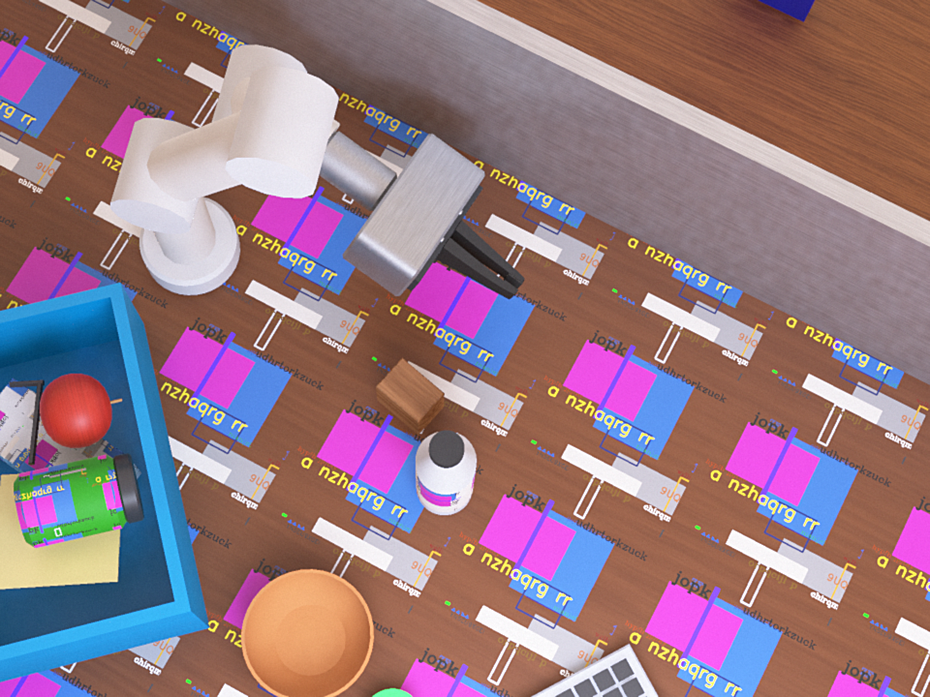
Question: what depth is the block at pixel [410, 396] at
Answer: Approximately 1.43 meters.

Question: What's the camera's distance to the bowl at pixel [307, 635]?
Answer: I'd estimate 1.42 meters.

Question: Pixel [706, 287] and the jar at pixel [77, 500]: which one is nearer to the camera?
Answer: Should be the jar at pixel [77, 500].

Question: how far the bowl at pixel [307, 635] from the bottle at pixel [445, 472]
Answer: Approximately 0.22 meters.

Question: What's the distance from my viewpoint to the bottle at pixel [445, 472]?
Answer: Approximately 1.33 meters.

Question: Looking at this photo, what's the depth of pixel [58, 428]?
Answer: Maybe 1.33 meters.

